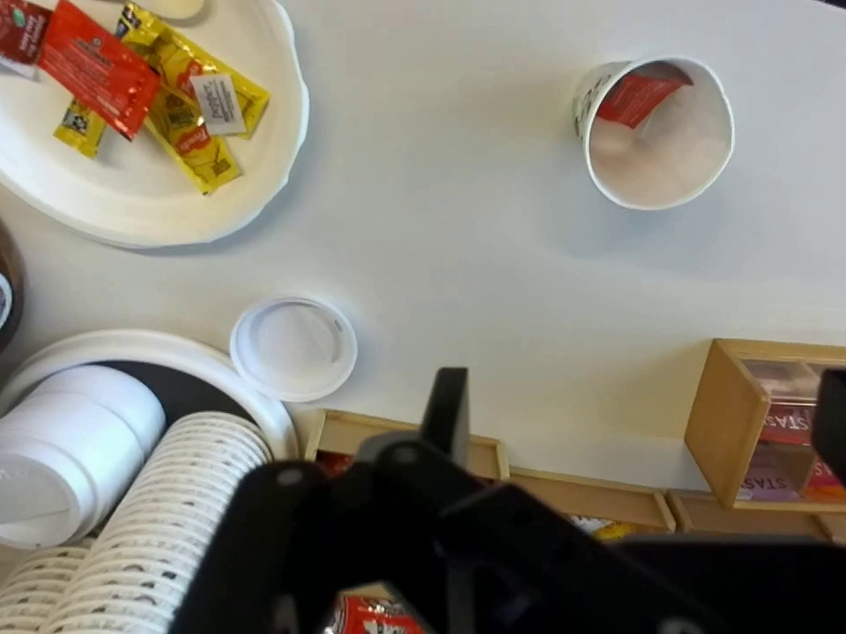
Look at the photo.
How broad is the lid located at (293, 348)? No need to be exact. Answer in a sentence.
The breadth of the lid located at (293, 348) is about 93 mm.
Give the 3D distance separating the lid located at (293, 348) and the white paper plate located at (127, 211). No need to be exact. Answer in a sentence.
The vector from the lid located at (293, 348) to the white paper plate located at (127, 211) has a length of 148 mm.
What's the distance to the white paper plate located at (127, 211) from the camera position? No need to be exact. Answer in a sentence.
Along the camera's viewing axis, the white paper plate located at (127, 211) is 447 mm out.
